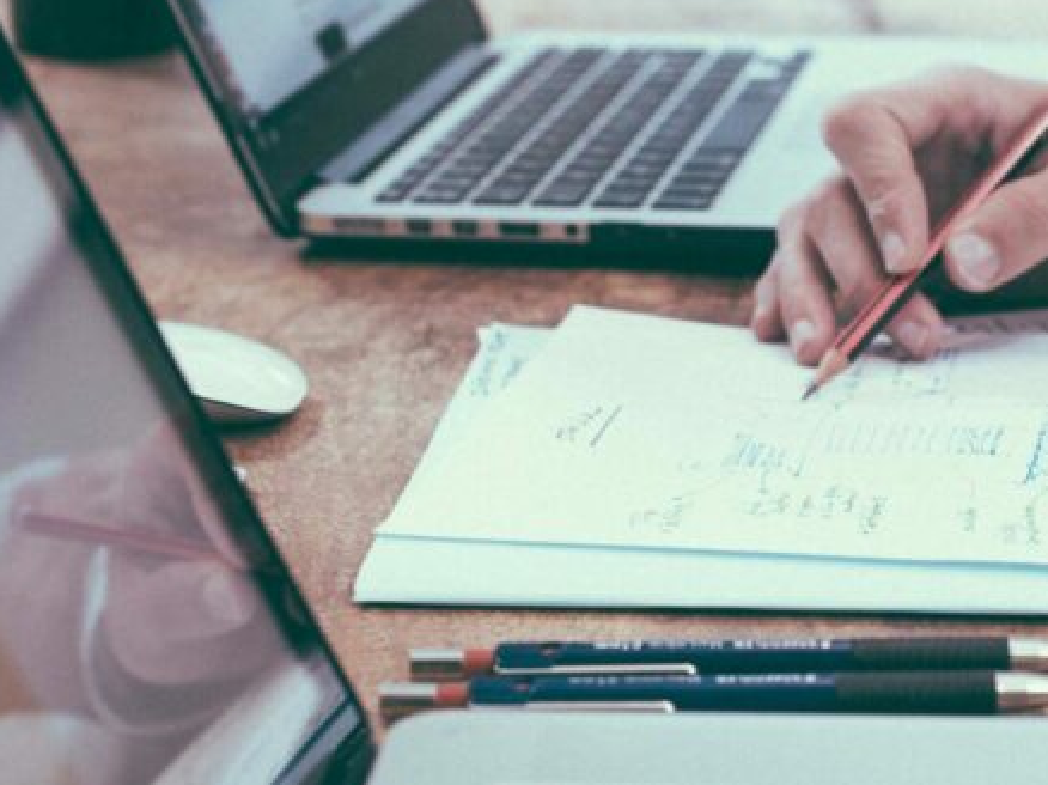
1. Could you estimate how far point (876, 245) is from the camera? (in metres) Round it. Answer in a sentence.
The range from the camera to point (876, 245) is 0.68 metres.
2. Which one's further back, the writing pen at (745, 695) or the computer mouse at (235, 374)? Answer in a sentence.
Between the writing pen at (745, 695) and the computer mouse at (235, 374), the more distant from the lens is the computer mouse.
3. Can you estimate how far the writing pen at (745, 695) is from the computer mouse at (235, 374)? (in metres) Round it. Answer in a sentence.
The vector from the computer mouse at (235, 374) to the writing pen at (745, 695) has a length of 0.21 metres.
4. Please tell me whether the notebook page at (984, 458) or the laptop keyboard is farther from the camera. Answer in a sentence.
Checking the notebook page at (984, 458) against the laptop keyboard, the farther from the camera turns out to be the laptop keyboard.
